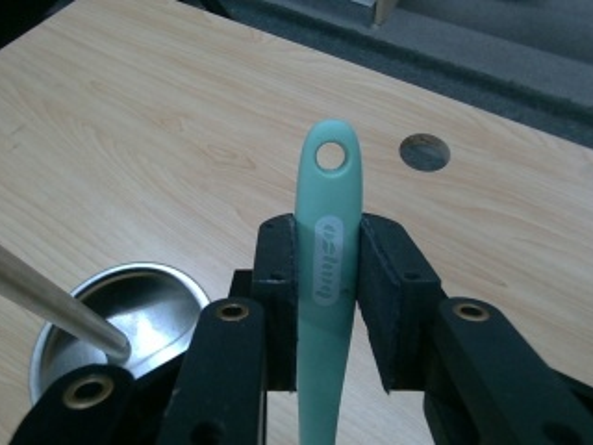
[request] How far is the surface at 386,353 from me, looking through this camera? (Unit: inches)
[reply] ~3.2 inches
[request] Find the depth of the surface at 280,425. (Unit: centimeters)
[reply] ~28.2 centimeters
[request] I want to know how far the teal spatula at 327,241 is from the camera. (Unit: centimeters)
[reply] ~10.0 centimeters
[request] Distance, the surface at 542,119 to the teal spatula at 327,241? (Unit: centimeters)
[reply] ~139.1 centimeters
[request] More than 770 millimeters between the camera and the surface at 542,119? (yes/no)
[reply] yes
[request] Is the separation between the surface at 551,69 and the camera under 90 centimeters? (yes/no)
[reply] no
